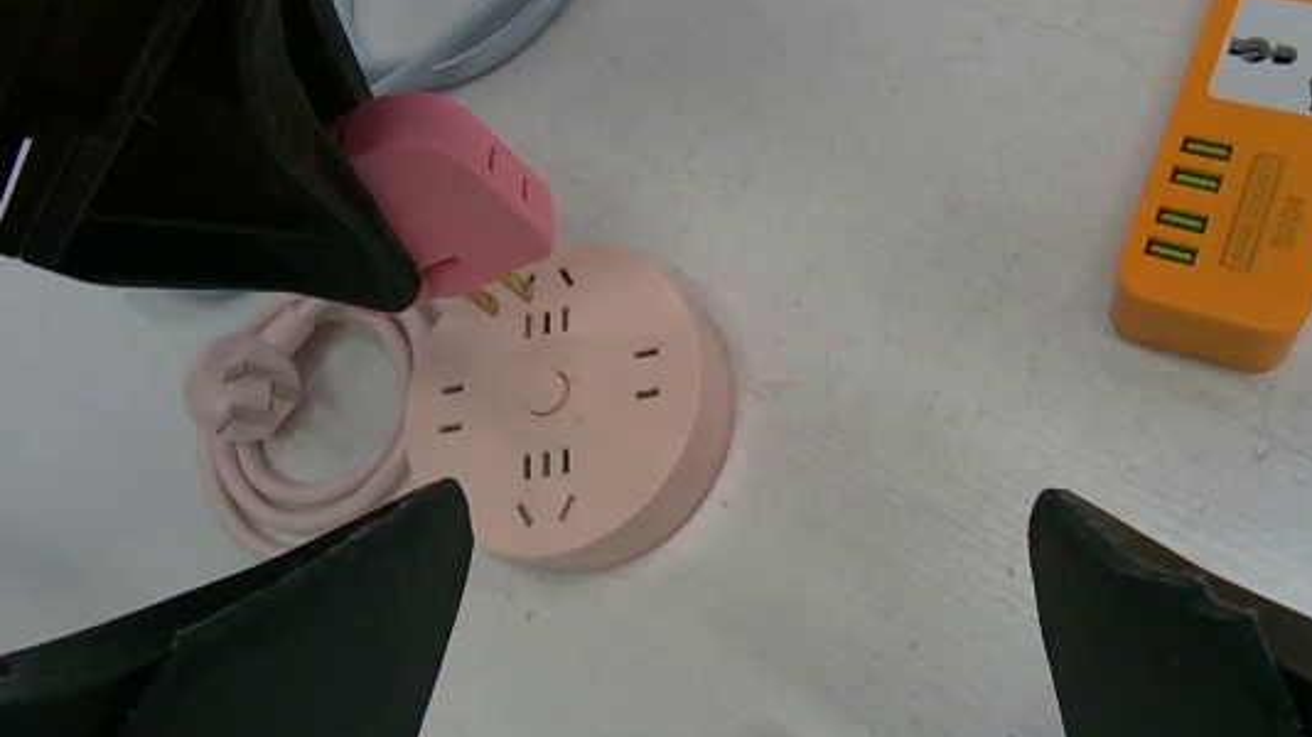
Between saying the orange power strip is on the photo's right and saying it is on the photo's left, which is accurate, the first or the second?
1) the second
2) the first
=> 2)
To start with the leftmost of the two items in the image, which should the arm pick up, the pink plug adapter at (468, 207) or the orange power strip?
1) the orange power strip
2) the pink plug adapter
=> 2)
